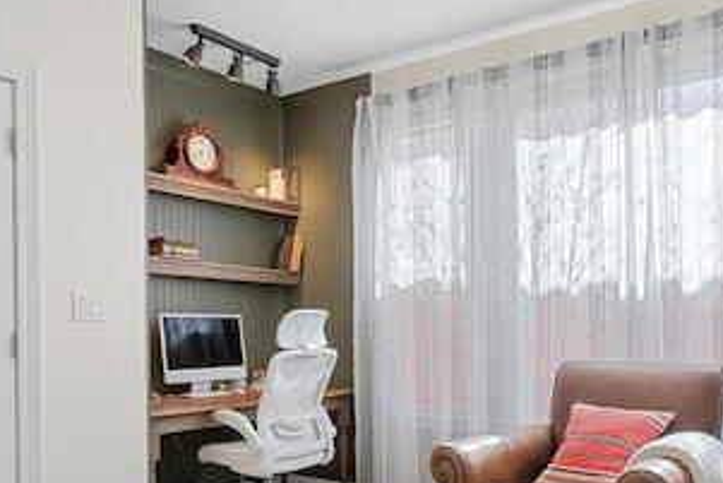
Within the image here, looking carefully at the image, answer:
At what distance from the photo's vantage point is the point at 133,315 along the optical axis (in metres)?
3.25

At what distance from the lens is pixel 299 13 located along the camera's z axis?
154 inches

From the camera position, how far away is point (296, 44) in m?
4.33

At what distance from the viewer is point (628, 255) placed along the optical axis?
339cm

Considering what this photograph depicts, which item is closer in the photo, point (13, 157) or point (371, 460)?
point (13, 157)

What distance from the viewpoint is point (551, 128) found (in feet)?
12.3

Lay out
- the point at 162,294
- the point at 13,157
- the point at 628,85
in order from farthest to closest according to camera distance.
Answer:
1. the point at 162,294
2. the point at 628,85
3. the point at 13,157

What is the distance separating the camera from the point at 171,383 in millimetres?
3976

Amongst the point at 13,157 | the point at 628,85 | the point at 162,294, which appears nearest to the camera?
the point at 13,157

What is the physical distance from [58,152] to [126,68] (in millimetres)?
518

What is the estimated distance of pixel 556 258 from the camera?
3669mm

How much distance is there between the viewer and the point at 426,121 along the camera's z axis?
4.28m

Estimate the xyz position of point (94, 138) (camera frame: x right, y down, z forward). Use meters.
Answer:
(-1.07, -0.40, 3.20)

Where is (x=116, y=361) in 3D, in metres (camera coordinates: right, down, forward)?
(-1.02, 0.52, 3.17)

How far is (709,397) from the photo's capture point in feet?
8.85

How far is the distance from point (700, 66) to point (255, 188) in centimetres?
279

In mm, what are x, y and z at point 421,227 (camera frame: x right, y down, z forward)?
(355, -71, 4235)

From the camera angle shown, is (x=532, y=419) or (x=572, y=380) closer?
(x=572, y=380)

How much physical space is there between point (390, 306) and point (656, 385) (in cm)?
180

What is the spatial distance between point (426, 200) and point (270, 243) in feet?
4.13

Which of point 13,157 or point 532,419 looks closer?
point 13,157

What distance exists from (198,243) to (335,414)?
1.31 meters

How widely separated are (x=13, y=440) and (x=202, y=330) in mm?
1501
